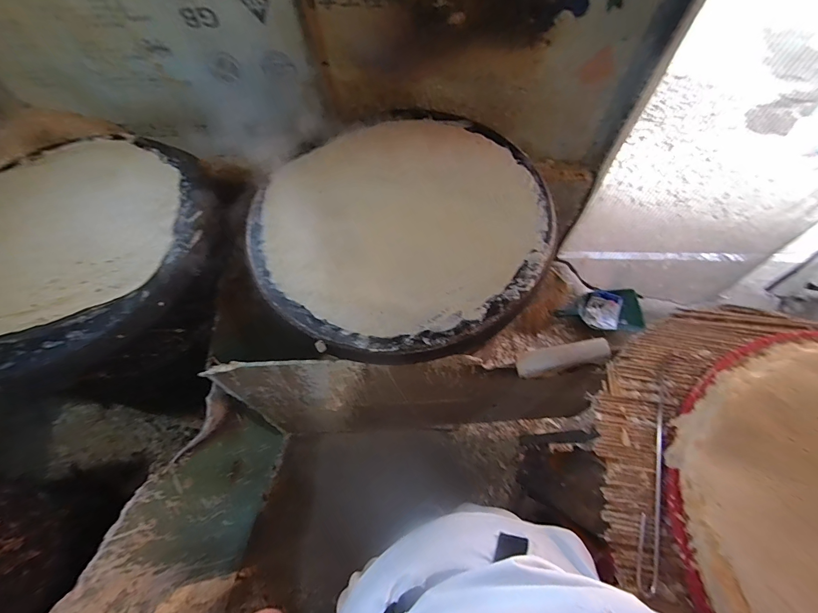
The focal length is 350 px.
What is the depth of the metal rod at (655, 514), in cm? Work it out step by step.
Endpoints: (657, 402), (649, 597)
True span ≈ 30.6 cm
Apparent span = √((657 - 649)² + (597 - 402)²) = 195 px
Distance from the camera = focal length × true span / apparent span = 350 × 30.6 / 195 = 54.9 cm
